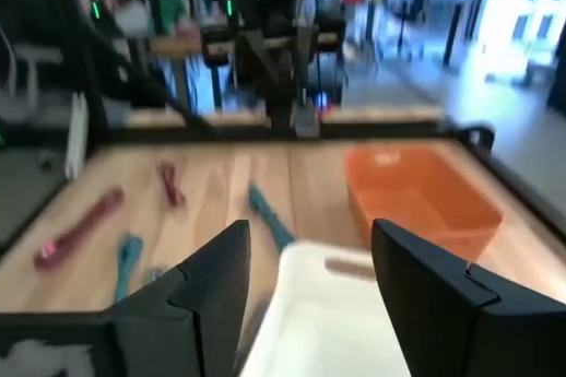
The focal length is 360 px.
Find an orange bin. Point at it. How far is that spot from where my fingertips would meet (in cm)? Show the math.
Where the fingertips would meet: at (321, 239), depth ≈ 10.9 cm
Orange bin: at (410, 190), depth ≈ 56.9 cm
Forward = object depth − fingertip depth = 56.9 − 10.9 = 46.0 cm
Right of the fingertips ≈ 18.7 cm
Down from the fingertips ≈ 0.1 cm
Distance = √(forward² + right² + down²) = √(46.0² + 18.7² + 0.1²) = 49.7 cm
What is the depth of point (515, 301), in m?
0.06
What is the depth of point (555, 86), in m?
3.13
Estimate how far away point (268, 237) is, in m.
0.48
